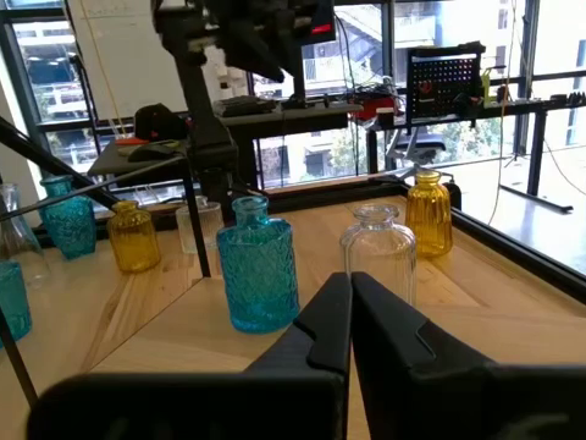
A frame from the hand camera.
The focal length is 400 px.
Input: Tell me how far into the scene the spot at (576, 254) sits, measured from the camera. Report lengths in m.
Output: 2.25 metres from the camera.
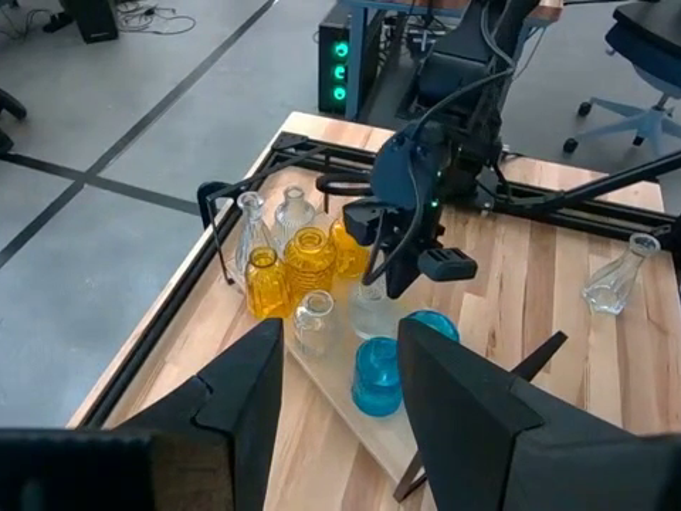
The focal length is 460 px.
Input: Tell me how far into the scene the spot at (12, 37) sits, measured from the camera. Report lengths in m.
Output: 3.15 metres from the camera.
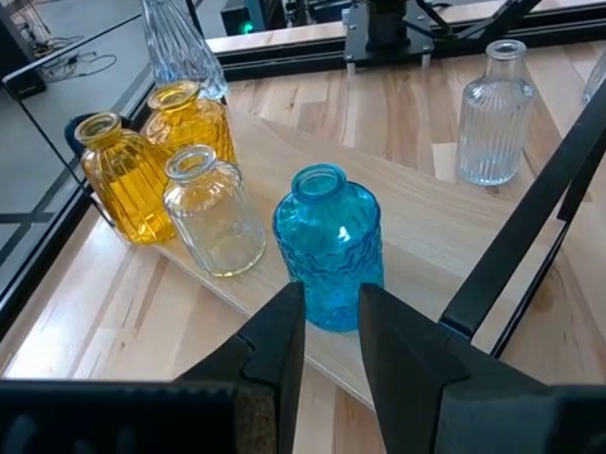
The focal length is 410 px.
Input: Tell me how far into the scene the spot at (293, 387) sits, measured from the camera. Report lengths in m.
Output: 0.07 metres from the camera.
